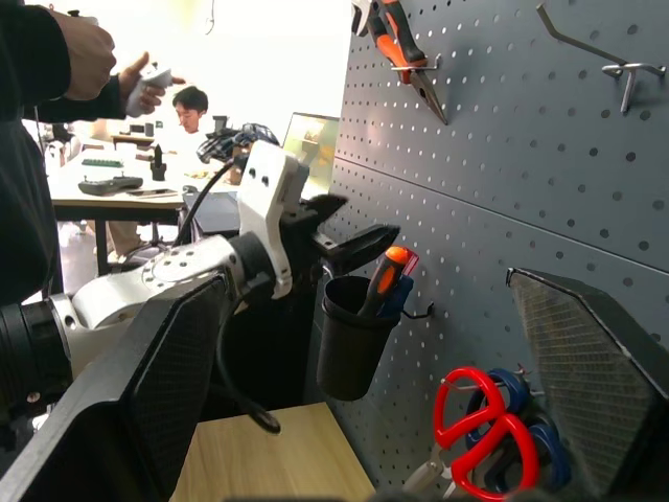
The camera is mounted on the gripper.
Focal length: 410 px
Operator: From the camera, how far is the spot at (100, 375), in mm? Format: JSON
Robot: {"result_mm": 63}
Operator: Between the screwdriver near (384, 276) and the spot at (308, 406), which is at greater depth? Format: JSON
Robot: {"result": "spot at (308, 406)"}
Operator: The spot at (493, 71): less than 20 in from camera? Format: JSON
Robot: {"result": true}
